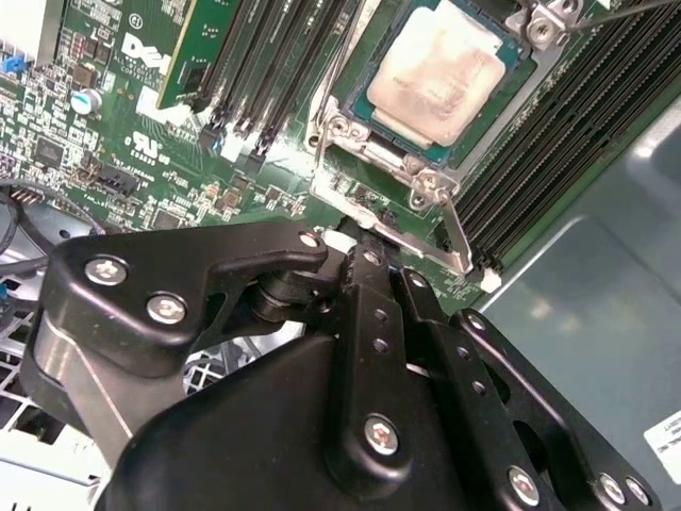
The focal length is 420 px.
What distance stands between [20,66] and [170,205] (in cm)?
7.8

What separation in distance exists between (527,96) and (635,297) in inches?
3.46

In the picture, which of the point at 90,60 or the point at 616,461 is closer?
the point at 616,461

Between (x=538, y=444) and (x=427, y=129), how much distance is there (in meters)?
0.122

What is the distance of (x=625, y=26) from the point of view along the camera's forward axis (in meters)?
0.157

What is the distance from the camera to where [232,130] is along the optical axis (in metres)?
0.170

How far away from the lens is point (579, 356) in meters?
0.161

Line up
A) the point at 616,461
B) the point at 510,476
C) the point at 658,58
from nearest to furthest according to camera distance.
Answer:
the point at 510,476 < the point at 616,461 < the point at 658,58

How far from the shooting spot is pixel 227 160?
0.191 m

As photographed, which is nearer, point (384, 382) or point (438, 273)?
point (384, 382)

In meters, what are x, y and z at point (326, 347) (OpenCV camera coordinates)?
(-0.002, 0.019, 0.084)

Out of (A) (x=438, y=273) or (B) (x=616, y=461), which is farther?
(A) (x=438, y=273)

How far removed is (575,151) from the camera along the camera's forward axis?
7.20 inches

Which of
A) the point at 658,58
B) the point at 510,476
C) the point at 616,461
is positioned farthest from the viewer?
the point at 658,58

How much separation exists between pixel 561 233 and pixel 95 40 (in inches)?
8.55

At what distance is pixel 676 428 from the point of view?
122mm

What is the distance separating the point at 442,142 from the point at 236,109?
3.39 inches

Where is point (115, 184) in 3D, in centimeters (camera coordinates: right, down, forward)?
(-10.2, -3.1, 19.1)

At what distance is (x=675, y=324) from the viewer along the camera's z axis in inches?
5.33

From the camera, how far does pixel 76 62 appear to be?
16.9cm

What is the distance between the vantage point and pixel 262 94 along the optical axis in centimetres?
17.2

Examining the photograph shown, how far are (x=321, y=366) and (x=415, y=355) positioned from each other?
0.101 feet

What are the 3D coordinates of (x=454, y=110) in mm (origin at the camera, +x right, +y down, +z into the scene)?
(46, -57, 168)
